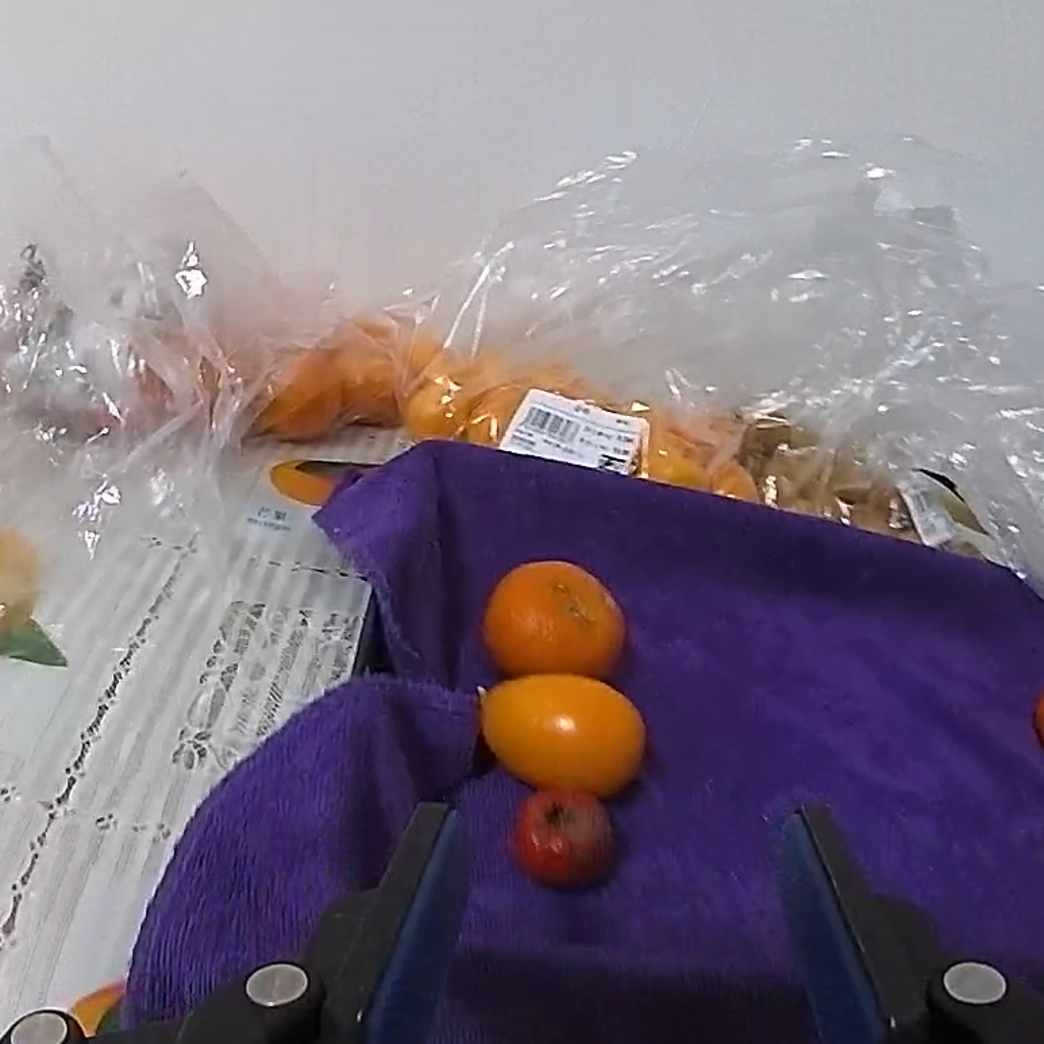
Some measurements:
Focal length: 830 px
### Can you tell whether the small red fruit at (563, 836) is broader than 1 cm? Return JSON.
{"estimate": true}

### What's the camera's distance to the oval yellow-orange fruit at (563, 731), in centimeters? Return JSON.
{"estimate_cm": 20.2}

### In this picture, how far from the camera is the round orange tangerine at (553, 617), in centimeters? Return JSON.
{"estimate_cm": 23.3}

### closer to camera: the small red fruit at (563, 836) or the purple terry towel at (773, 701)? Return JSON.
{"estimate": "small red fruit"}

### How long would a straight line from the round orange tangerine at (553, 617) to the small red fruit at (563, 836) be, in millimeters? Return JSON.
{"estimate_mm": 71}

